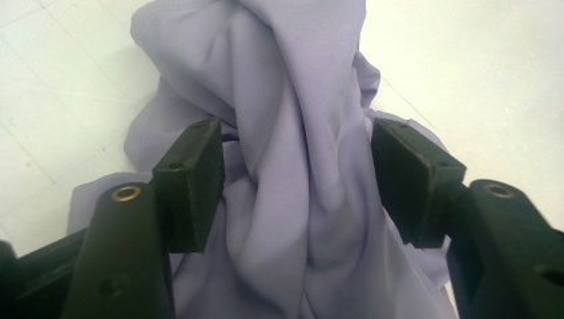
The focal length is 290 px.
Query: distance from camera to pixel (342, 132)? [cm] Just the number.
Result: 9.0
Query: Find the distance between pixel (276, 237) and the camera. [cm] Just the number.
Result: 7.4
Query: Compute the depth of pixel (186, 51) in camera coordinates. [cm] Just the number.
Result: 10.7
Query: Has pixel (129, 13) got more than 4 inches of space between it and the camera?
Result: yes
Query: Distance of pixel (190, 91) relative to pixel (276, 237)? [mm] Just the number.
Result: 74
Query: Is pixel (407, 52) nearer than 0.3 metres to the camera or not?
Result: yes
